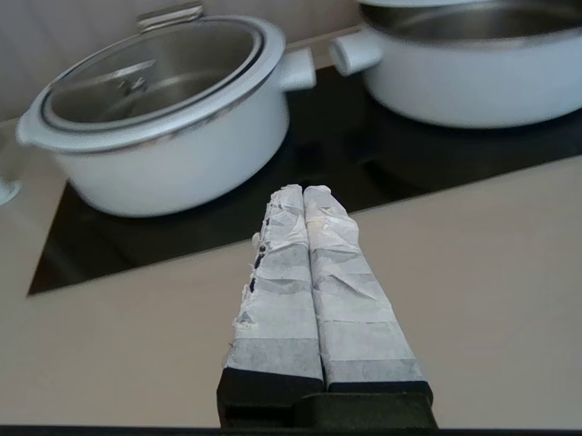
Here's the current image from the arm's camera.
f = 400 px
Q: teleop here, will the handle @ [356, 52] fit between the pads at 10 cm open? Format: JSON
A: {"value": true}
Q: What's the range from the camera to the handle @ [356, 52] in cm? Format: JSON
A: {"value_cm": 49.0}
